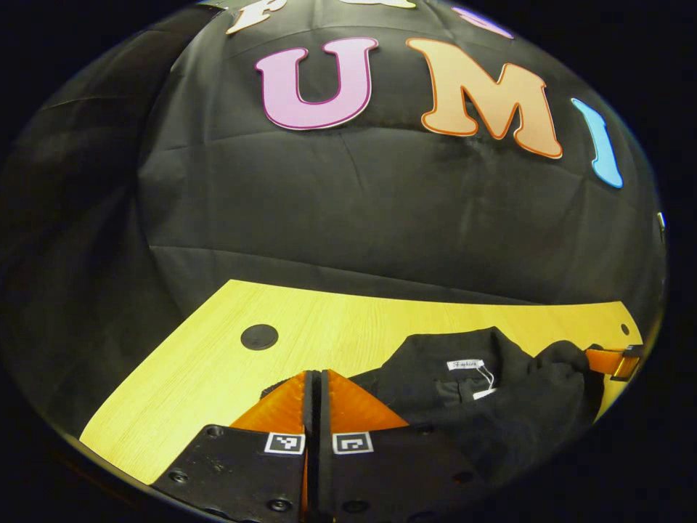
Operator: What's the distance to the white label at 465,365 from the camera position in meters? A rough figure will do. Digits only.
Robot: 0.22
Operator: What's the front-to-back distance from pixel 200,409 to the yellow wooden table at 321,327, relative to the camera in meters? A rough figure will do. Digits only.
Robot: 0.15
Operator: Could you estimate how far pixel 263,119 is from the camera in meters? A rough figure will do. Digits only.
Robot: 0.40
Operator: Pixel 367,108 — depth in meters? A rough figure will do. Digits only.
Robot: 0.35
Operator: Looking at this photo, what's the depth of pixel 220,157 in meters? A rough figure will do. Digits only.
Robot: 0.44
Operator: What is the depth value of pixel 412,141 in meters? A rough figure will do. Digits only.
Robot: 0.36
